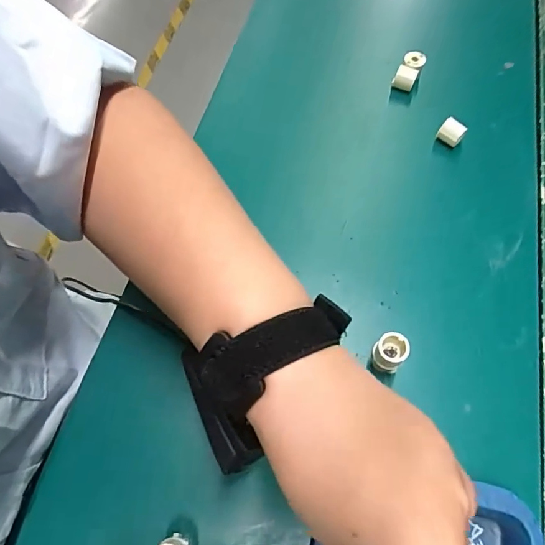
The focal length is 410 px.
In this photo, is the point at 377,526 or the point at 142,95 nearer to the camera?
the point at 377,526

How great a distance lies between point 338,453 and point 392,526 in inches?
1.34

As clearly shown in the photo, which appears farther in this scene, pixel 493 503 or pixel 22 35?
pixel 493 503

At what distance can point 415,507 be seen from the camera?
0.167 m

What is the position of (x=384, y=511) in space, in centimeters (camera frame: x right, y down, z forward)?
(4.5, 9.7, 16.7)

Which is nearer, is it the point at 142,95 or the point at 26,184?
the point at 26,184

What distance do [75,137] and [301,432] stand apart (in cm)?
16.9

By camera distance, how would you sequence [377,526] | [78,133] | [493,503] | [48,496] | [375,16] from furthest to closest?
[375,16] > [48,496] > [493,503] > [78,133] > [377,526]

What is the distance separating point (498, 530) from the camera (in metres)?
0.243

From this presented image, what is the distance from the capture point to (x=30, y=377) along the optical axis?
0.804 ft

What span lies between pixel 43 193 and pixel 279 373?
0.144 meters

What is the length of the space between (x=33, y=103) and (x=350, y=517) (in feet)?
0.729

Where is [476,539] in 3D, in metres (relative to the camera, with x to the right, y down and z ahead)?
(0.119, 0.156, 0.240)

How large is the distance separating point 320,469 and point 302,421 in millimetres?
21

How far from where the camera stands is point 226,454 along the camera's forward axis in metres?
0.213

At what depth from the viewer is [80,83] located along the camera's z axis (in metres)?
0.200

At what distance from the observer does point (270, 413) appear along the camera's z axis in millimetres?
175

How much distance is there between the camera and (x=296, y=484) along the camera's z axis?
17.4 centimetres

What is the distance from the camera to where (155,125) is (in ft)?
0.756

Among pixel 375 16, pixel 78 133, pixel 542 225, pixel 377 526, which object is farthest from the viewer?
pixel 375 16

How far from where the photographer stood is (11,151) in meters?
0.178

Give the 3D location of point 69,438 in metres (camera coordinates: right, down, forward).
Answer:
(-0.137, 0.113, 0.279)
